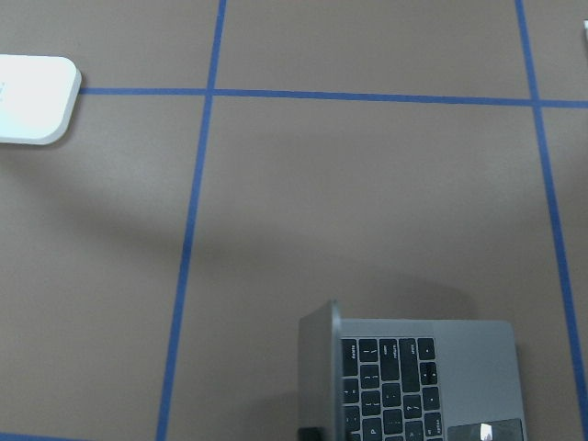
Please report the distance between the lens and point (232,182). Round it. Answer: 49 centimetres
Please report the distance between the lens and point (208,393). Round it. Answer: 42 centimetres
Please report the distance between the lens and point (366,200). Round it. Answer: 48 centimetres
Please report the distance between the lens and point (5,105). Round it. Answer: 51 centimetres
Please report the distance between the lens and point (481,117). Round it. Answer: 49 centimetres
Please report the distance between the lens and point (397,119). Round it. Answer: 51 centimetres
